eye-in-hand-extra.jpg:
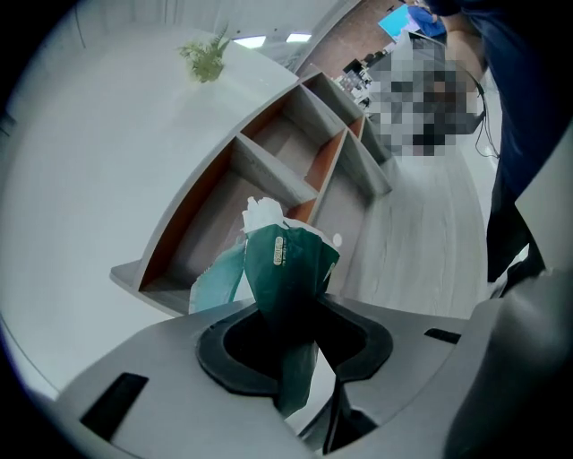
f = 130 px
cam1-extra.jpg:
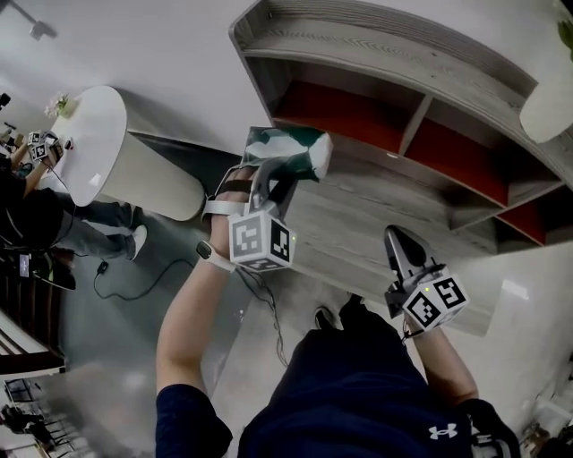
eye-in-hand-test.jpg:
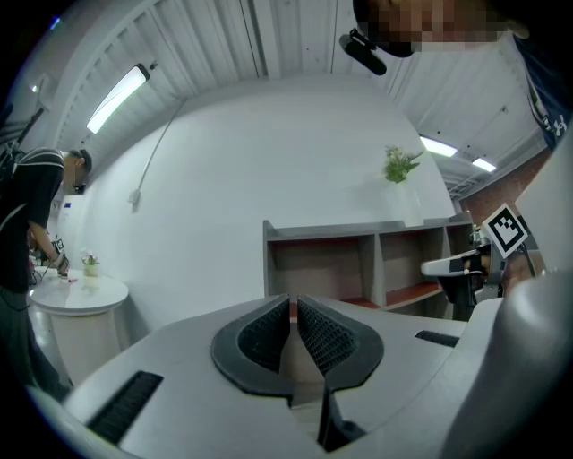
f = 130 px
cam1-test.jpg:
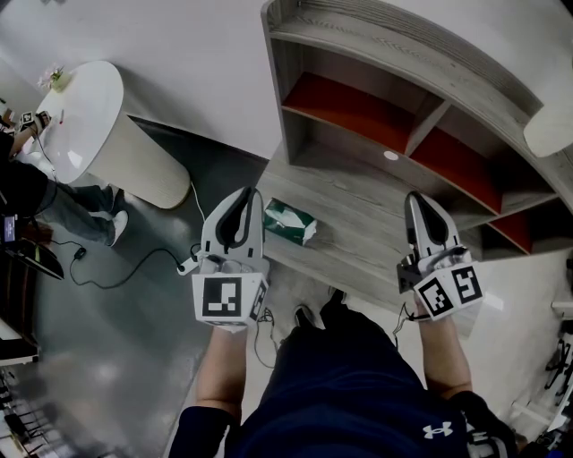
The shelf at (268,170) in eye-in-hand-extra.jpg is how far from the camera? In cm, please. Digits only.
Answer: 26.7
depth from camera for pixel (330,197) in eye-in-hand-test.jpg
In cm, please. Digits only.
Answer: 51.9
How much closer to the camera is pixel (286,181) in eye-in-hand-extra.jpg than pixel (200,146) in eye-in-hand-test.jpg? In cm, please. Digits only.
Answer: 37.0
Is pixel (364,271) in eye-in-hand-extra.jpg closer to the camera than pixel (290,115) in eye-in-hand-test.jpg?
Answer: Yes.
